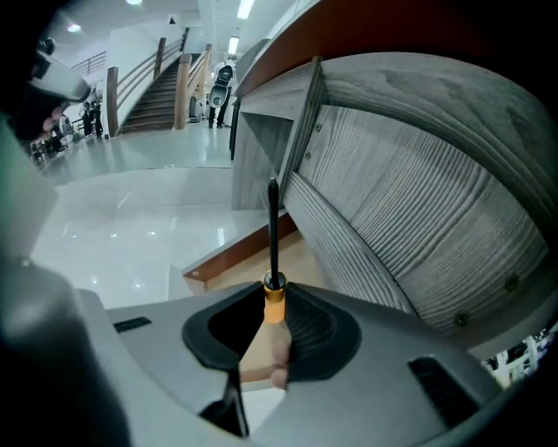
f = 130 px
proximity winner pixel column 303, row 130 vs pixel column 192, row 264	pixel column 303, row 130
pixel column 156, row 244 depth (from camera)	22.4in
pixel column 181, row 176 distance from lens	27.9in
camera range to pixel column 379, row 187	2.9in
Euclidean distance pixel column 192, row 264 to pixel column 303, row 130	10.3in
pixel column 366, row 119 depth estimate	2.8in
